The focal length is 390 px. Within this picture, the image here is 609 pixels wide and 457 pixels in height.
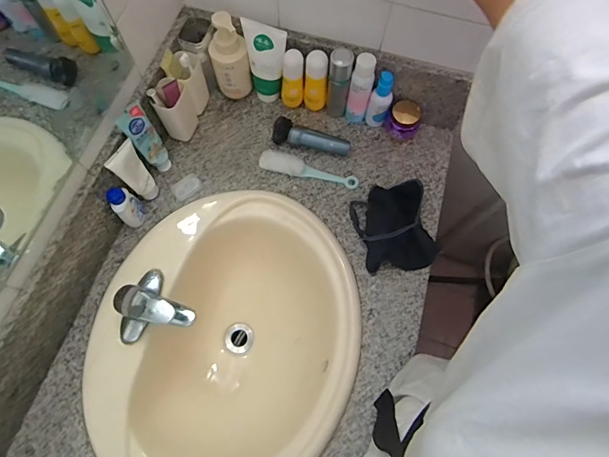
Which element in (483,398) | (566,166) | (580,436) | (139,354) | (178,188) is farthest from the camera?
(178,188)

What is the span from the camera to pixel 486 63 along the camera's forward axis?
30.2 centimetres

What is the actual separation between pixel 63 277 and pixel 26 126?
39.9 cm

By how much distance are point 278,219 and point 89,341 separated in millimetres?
390

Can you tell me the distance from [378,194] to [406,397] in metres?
0.343

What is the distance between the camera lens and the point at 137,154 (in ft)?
2.318

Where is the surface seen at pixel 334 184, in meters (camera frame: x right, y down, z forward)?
(0.061, -0.090, 0.794)

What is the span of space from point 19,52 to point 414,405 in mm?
1027

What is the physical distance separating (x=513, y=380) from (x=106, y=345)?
0.631m

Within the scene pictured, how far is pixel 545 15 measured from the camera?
0.789 feet

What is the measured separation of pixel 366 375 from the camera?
0.681m

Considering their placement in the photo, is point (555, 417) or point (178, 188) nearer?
point (555, 417)

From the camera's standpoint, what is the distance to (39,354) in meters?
0.645

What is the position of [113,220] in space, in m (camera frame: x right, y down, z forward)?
(-0.346, -0.016, 0.711)

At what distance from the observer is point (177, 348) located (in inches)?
29.97

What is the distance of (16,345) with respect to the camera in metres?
0.579

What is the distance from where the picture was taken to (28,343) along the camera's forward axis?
608 mm

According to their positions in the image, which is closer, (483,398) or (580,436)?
(580,436)

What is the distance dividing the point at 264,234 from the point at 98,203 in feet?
0.974

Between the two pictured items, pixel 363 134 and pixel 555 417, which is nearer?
pixel 555 417

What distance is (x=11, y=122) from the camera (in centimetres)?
81.6

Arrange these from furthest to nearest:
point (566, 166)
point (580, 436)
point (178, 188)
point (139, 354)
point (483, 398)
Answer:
point (178, 188), point (139, 354), point (483, 398), point (566, 166), point (580, 436)

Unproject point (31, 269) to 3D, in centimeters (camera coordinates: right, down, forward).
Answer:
(-39.5, 5.8, 57.3)
